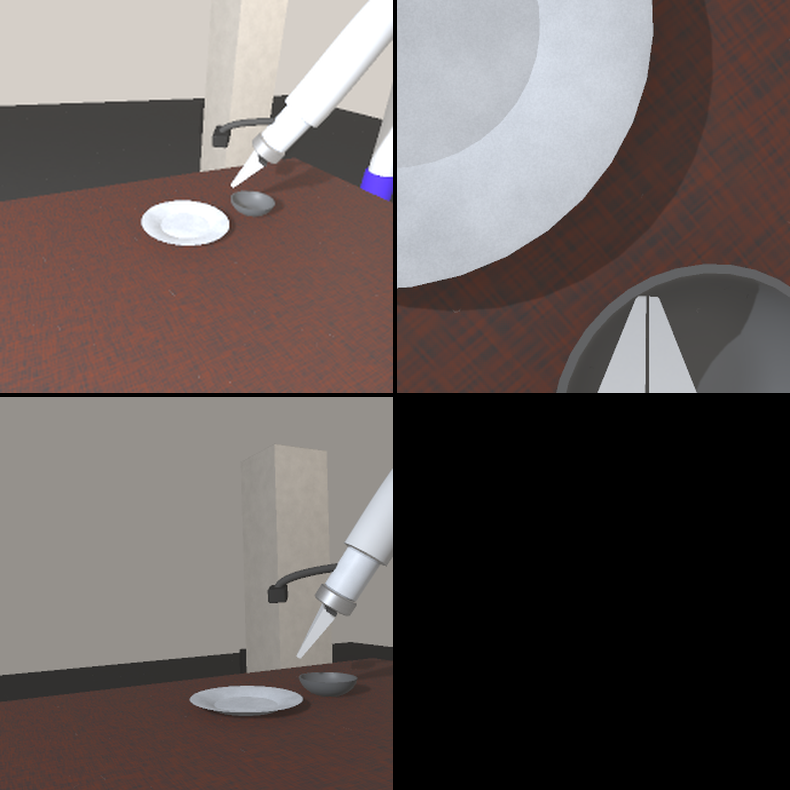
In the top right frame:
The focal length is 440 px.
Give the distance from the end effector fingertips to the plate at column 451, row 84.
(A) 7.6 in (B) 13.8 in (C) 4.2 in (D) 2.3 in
C

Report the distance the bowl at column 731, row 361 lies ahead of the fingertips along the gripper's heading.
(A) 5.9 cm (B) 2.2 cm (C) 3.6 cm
C

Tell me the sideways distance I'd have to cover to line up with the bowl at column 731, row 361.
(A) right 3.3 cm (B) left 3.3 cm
A

